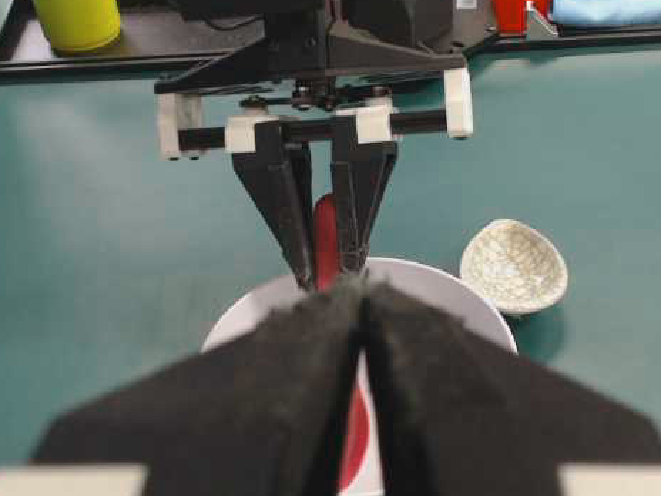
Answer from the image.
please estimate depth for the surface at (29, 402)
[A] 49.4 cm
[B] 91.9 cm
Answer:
A
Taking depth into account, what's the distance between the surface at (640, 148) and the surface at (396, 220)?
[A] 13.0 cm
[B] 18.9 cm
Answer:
B
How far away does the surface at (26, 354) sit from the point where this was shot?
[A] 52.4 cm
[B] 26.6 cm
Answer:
A
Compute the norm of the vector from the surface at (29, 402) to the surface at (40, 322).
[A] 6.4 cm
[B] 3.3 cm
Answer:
A
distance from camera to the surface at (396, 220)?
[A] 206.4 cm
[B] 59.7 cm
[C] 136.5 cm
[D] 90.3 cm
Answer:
B
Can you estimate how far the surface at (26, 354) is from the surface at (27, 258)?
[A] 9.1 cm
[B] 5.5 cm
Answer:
A
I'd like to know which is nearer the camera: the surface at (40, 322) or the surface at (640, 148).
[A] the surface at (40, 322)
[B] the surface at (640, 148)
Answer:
A
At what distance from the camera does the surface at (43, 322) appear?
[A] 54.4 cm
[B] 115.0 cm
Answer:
A
